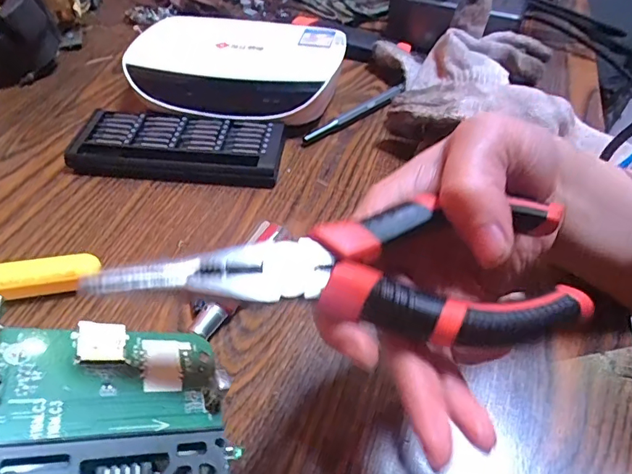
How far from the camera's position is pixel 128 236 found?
1.038 ft

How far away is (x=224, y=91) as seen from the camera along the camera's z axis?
1.236 ft

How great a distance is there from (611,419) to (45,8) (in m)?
0.548

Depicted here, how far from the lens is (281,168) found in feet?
1.219

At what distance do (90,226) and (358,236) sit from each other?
0.239m

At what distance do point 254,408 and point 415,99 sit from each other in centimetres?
26.2

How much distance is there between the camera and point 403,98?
15.10 inches

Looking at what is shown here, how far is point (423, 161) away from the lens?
0.178 m

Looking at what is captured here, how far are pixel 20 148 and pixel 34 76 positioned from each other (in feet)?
0.321

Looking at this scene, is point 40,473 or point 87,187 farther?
point 87,187

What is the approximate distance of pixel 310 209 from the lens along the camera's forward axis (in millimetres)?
340

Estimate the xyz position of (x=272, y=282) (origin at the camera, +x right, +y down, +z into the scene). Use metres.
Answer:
(-0.013, 0.014, 0.144)

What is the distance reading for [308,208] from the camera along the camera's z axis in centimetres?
34.0

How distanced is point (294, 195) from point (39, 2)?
30.9 centimetres

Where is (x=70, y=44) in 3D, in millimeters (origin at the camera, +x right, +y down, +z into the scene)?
(-246, -193, 475)

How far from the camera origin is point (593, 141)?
364 mm

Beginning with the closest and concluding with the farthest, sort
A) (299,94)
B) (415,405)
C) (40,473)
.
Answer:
(40,473) → (415,405) → (299,94)

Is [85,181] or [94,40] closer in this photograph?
[85,181]

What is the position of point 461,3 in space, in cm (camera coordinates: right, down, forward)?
(13.7, -21.9, 44.5)

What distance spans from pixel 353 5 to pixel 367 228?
466 millimetres

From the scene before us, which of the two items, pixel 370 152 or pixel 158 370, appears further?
pixel 370 152

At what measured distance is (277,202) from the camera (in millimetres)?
344

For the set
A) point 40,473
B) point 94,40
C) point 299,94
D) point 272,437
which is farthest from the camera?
point 94,40
